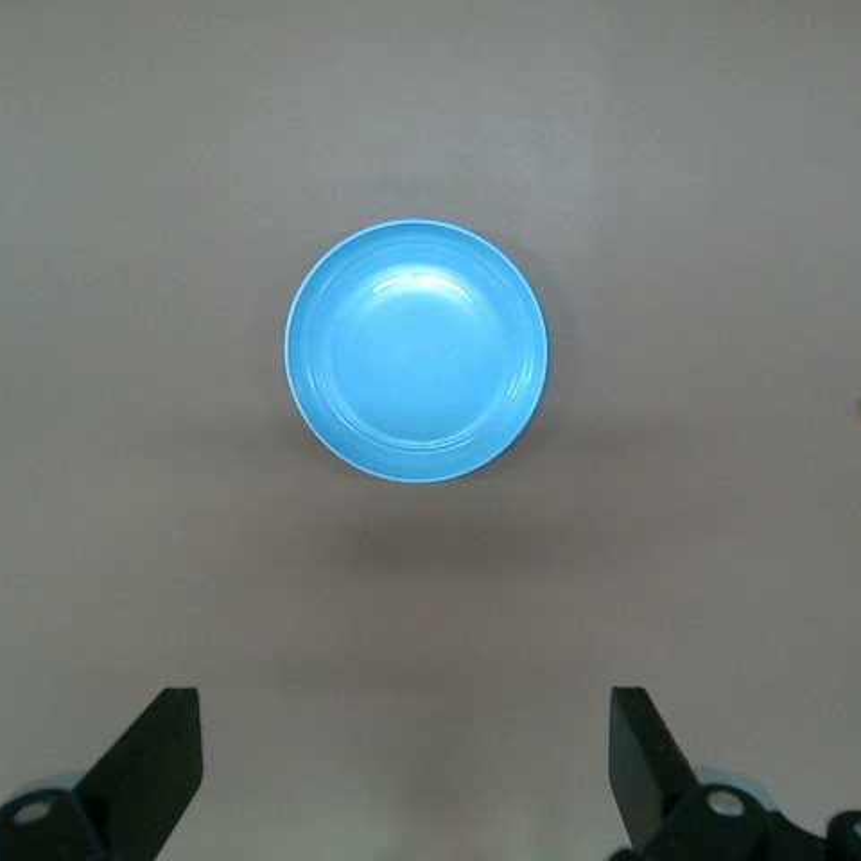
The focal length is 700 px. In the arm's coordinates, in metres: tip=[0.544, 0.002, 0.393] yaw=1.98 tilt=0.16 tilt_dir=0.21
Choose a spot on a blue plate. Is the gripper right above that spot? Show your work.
Blue plate: pixel (418, 350)
Where the gripper would land: (452, 393)
Error right in the picture ≈ -0.026 m
Error up in the picture ≈ 0.034 m
Picture right, in the arm's axes = (cos(yaw), sin(yaw)) = (cos(1.98), sin(1.98)) = (-0.398, 0.917)
Picture up, in the arm's axes = (-sin(yaw), cos(yaw)) = (-0.917, -0.398)
Move = error right × picture right + error up × picture up = -0.026 × (-0.398, 0.917) + 0.034 × (-0.917, -0.398) = (-0.021, -0.037) m
Goal = tip + move = (0.544, 0.002) + (-0.021, -0.037) = (0.523, -0.035) m
Distance to move = √((-0.021)² + (-0.037)²) = 0.043 m
Lined up (within 0.02 m)? 0.043 ≥ 0.02, so no
